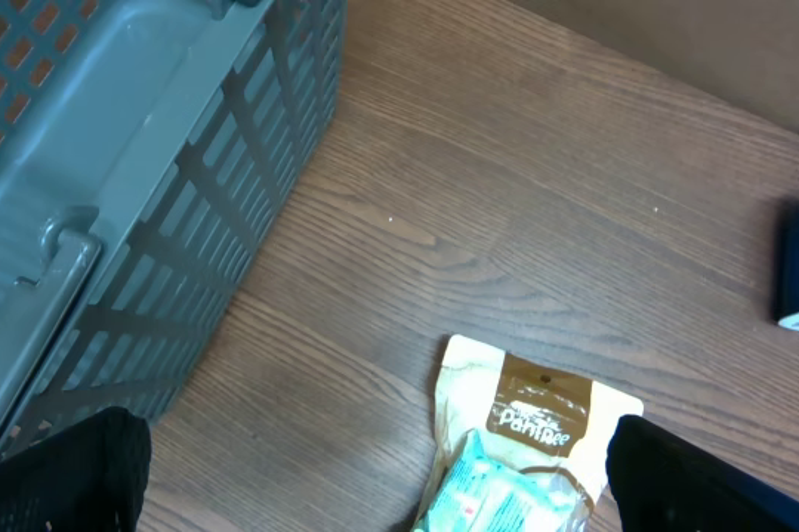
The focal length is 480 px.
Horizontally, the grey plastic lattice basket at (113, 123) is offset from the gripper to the left.
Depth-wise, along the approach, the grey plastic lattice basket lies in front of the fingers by 361mm.
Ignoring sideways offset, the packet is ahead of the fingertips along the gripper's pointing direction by 196mm.
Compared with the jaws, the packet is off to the right.
